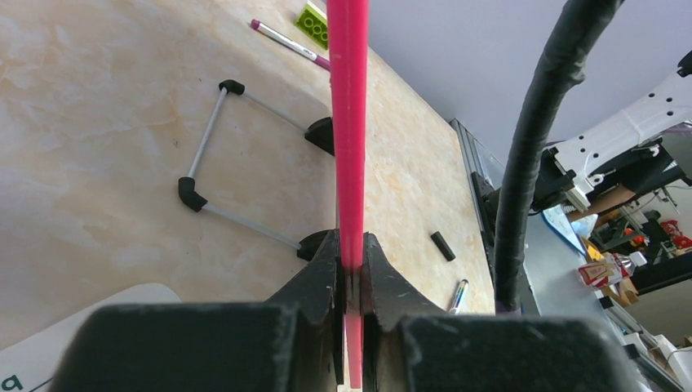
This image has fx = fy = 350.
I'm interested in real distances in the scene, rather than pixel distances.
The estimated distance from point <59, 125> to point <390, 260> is 293 mm.
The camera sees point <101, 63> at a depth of 258 mm.
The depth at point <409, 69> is 815 mm.
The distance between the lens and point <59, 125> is 212 mm.
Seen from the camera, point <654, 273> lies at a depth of 3427 mm.
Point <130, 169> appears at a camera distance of 228 mm.
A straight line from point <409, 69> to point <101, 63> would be 671 mm long.
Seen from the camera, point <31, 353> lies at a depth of 151 mm.
